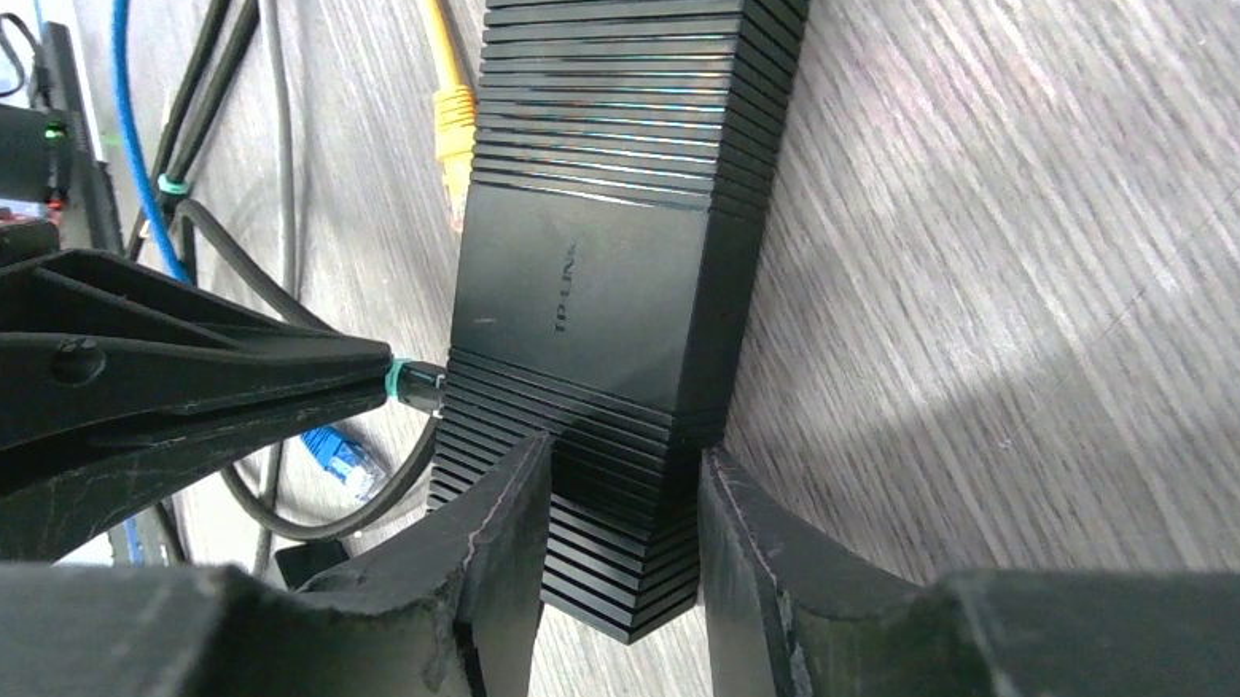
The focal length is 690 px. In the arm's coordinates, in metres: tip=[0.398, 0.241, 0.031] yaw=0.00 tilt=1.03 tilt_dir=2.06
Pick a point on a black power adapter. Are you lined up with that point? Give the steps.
Black power adapter: pixel (635, 86)
Going straight down, the gripper lands at: (623, 457)
Offset right in the picture: about 0.012 m
Offset up in the picture: about 0.073 m
Picture right, in the arm's axes = (cos(yaw), sin(yaw)) = (cos(0.00), sin(0.00)) = (1.000, 0.000)
Picture up, in the arm's axes = (-sin(yaw), cos(yaw)) = (0.000, 1.000)
Move = offset right * picture right + offset up * picture up = 0.012 * (1.000, 0.000) + 0.073 * (0.000, 1.000) = (0.012, 0.073) m
New position = tip + move = (0.398, 0.241) + (0.012, 0.073) = (0.410, 0.314) m
Distance to move = sqrt(0.012^2 + 0.073^2) = 0.074 m
Lined up (within 0.02 m)? 0.074 >= 0.02, so no
